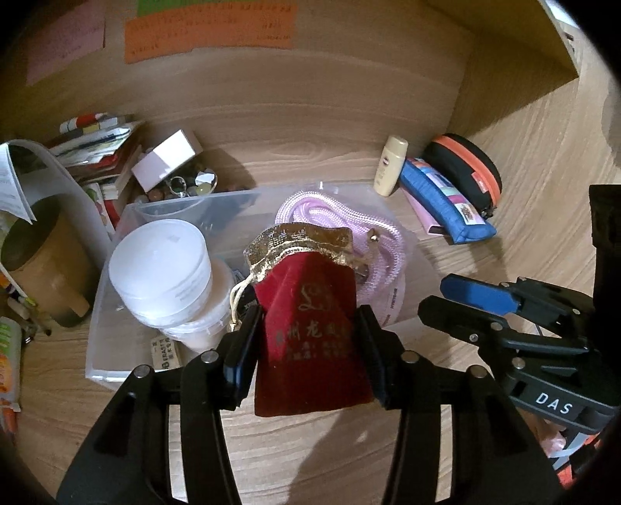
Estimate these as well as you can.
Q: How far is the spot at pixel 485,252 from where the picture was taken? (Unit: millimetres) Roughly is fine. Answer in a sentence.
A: The spot at pixel 485,252 is at a depth of 323 millimetres.
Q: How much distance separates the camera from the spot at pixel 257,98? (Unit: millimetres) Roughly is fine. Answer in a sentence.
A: By my estimate, the spot at pixel 257,98 is 252 millimetres from the camera.
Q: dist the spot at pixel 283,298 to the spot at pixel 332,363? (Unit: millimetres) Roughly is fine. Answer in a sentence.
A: distance from the spot at pixel 283,298 to the spot at pixel 332,363 is roughly 35 millimetres
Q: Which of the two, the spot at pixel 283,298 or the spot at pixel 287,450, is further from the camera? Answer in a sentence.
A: Measured from the camera, the farther of the spot at pixel 283,298 and the spot at pixel 287,450 is the spot at pixel 287,450.
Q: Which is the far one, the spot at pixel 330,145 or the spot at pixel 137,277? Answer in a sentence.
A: Of the pair the spot at pixel 330,145 and the spot at pixel 137,277, the one farther out is the spot at pixel 330,145.
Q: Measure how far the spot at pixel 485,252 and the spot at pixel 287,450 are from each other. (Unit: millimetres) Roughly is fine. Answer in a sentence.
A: The actual distance between the spot at pixel 485,252 and the spot at pixel 287,450 is close to 396 millimetres.
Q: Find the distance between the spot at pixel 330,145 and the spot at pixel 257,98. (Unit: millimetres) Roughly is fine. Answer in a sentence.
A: The direct distance between the spot at pixel 330,145 and the spot at pixel 257,98 works out to 133 millimetres.
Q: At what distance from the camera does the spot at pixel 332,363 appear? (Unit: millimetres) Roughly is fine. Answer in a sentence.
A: Along the camera's viewing axis, the spot at pixel 332,363 is 87 millimetres out.
